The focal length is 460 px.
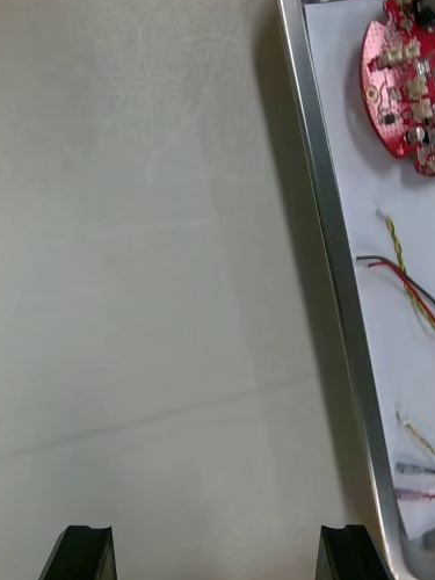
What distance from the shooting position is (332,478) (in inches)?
10.11

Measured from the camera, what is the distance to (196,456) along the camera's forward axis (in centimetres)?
23.9

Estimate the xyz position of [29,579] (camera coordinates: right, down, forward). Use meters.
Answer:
(-0.098, 0.151, 0.228)

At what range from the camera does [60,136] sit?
0.214 metres

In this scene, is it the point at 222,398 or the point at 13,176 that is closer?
the point at 13,176

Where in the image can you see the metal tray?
(324, 249)

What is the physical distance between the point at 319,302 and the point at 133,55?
15.1cm

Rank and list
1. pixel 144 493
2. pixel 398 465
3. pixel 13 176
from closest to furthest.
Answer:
pixel 13 176, pixel 144 493, pixel 398 465

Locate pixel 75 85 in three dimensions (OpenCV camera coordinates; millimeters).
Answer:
(-64, -93, 213)

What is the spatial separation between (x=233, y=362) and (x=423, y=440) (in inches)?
5.06

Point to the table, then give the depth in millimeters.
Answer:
(123, 237), 222 millimeters

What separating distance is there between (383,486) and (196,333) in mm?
129

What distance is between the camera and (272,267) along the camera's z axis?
240 millimetres

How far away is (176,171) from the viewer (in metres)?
0.225

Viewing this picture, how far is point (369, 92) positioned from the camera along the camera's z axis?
22.9 cm

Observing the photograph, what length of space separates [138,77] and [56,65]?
37mm

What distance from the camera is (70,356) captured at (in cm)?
22.2

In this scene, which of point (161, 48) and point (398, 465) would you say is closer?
point (161, 48)

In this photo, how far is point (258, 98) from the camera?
231mm
